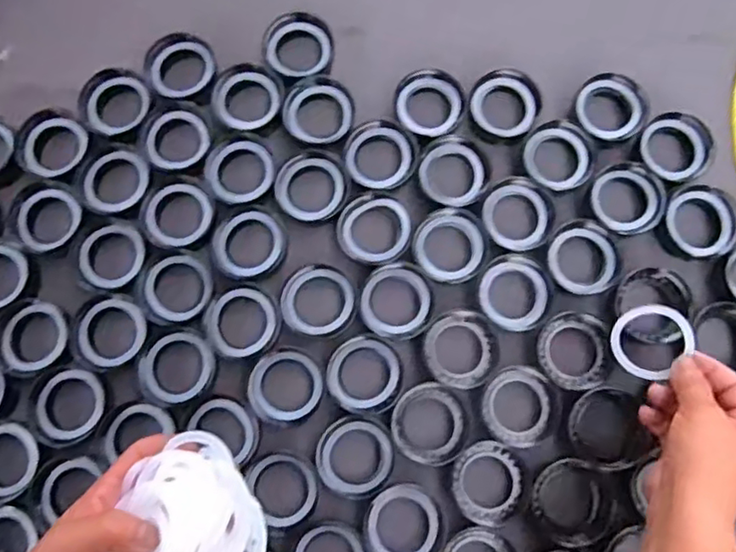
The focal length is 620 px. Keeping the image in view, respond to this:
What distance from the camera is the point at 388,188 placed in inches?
23.20

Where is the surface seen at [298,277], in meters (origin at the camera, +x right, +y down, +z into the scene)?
(-0.064, 0.001, 0.574)

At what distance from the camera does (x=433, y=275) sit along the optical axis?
572 millimetres

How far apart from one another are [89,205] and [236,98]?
176 millimetres

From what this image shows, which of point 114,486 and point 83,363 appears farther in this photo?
point 83,363

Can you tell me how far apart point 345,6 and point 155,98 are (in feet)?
0.975

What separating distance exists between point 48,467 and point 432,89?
0.494 meters

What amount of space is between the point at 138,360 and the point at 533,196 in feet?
1.287

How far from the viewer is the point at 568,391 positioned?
1.838ft

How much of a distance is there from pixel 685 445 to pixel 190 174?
0.475 metres

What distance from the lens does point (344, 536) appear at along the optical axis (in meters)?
0.540

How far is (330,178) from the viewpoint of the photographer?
1.972ft

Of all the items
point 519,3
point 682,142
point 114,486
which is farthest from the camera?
point 519,3

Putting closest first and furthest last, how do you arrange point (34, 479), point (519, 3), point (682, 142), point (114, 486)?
point (114, 486), point (34, 479), point (682, 142), point (519, 3)

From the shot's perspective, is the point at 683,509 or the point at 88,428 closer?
the point at 683,509

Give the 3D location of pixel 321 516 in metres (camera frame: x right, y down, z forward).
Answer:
(-0.040, 0.209, 0.543)

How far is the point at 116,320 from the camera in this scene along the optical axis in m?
0.610

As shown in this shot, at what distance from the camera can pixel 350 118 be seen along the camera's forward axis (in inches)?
23.77

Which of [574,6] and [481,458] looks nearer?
[481,458]

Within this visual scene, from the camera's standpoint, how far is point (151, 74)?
24.52 inches

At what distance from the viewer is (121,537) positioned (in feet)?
1.132

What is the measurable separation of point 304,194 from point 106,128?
0.696 ft

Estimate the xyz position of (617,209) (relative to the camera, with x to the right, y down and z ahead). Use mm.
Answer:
(248, -66, 621)
